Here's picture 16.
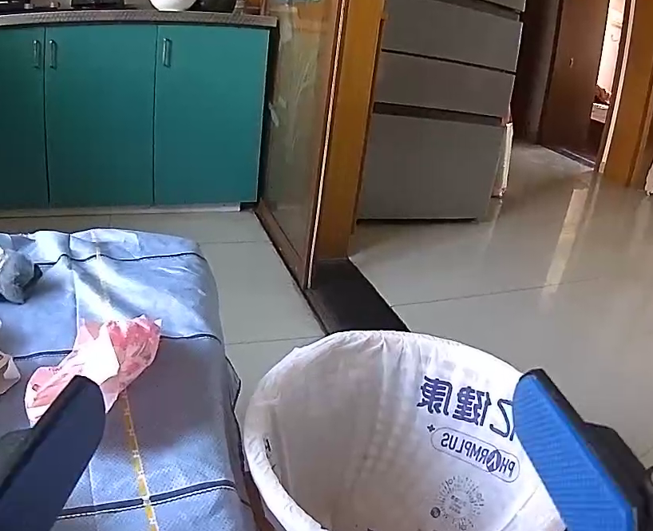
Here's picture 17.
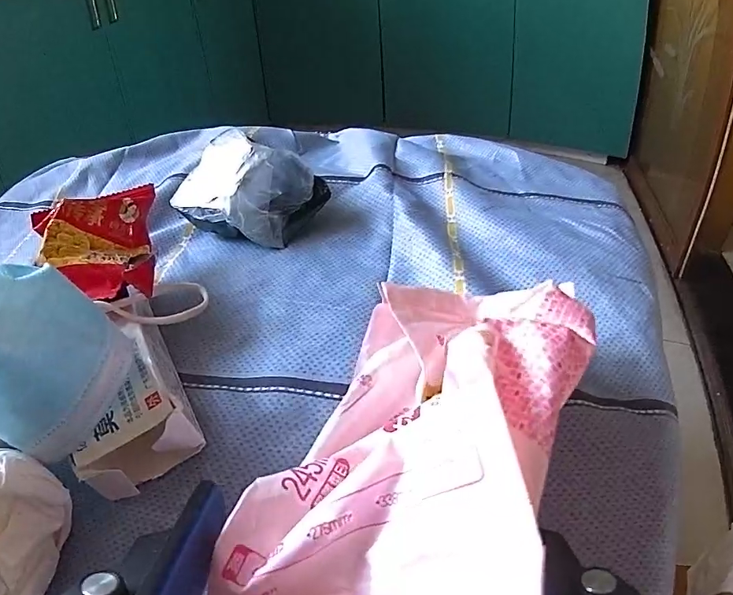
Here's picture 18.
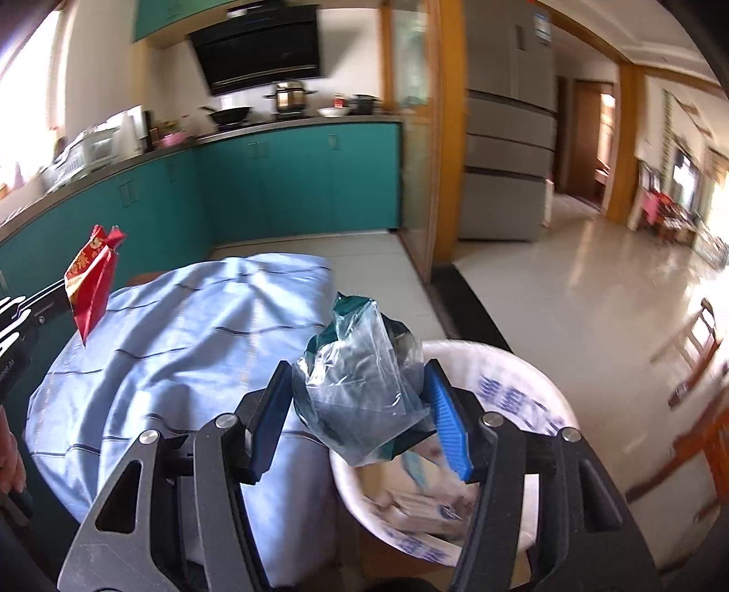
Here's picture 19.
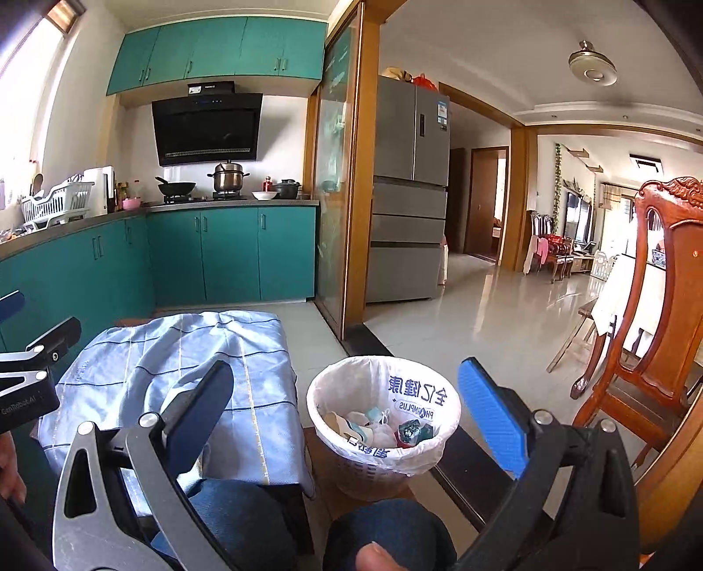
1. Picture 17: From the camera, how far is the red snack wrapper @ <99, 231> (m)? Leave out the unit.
0.21
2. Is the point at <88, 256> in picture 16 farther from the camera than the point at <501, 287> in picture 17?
yes
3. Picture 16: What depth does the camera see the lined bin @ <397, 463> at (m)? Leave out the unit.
0.53
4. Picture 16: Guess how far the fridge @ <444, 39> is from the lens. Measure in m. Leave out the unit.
1.80
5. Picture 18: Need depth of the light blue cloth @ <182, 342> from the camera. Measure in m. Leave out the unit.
0.36
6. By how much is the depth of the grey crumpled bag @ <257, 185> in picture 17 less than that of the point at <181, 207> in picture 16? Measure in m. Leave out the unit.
1.68
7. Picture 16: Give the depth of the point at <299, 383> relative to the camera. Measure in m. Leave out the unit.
0.45
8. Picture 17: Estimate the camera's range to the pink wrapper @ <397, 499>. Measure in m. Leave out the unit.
0.08
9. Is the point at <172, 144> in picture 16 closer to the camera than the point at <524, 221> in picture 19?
yes
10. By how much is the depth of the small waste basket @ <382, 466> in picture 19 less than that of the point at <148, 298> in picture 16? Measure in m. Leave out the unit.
0.13
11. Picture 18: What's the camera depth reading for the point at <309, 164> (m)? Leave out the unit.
1.59
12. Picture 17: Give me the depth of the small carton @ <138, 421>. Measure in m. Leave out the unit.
0.14
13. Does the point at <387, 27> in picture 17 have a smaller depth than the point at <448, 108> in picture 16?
yes
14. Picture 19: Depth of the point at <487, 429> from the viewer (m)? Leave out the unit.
0.09
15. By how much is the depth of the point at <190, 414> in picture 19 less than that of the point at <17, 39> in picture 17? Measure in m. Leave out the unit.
0.55
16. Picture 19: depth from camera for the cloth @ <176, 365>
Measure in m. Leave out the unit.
0.47
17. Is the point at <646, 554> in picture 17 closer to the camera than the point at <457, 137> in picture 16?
yes
